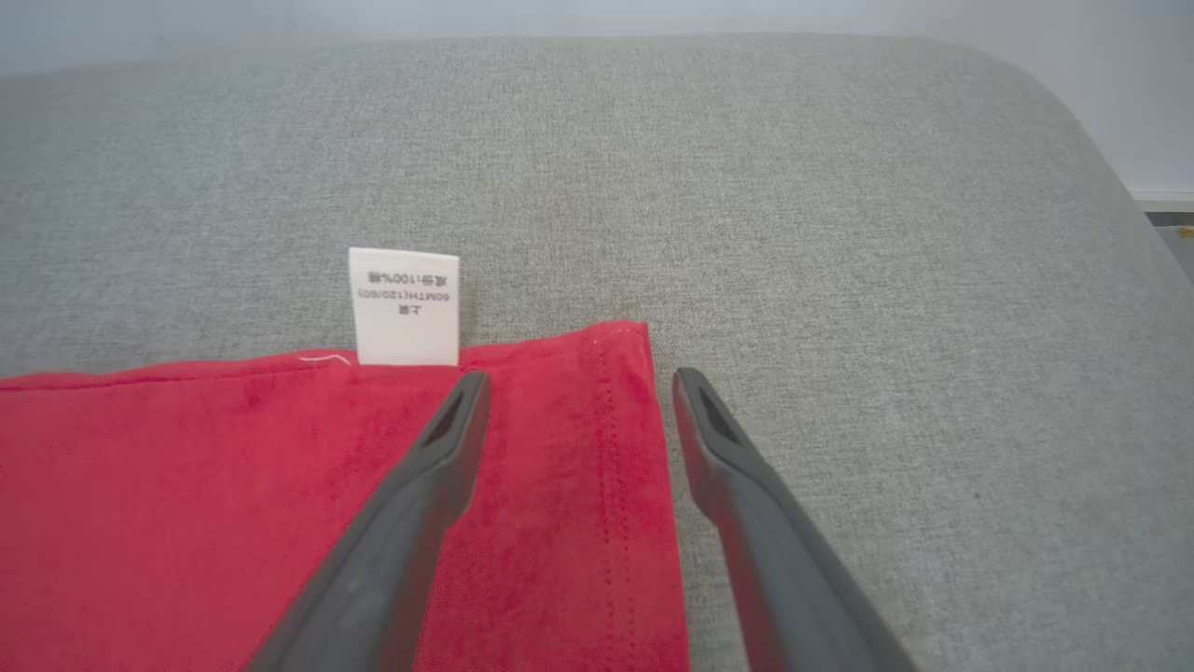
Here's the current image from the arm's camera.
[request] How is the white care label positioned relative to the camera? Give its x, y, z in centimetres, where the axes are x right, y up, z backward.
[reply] (-4.8, 2.2, -11.3)
